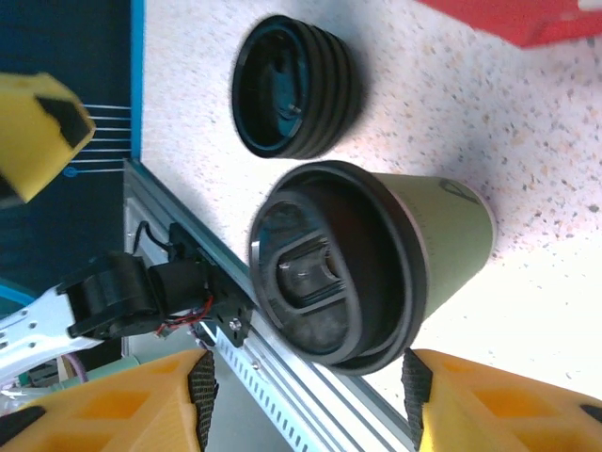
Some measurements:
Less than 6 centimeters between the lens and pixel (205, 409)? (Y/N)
N
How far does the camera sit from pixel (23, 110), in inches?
5.7 inches
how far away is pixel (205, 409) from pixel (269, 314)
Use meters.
0.079 meters
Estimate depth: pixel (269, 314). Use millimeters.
166 millimeters
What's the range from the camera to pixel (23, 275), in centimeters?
63.6 centimeters
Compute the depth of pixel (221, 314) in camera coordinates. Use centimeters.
44.8 centimeters
